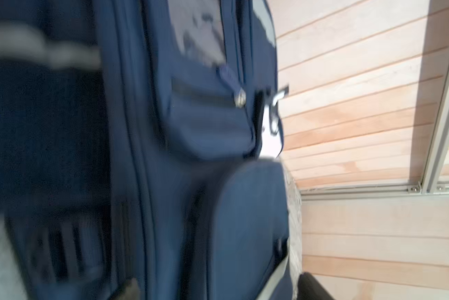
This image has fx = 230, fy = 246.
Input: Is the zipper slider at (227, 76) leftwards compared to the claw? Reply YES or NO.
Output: NO
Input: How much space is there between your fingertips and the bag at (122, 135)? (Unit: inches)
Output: My estimate: 2.9 in.
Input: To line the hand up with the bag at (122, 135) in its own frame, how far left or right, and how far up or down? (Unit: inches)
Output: The gripper should go 1.7 in to the left and 1.8 in up.
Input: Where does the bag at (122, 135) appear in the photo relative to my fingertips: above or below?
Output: The bag at (122, 135) appears above the fingertips in the photo.
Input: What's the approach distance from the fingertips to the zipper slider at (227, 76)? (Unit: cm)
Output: I'd say 13.2 cm.
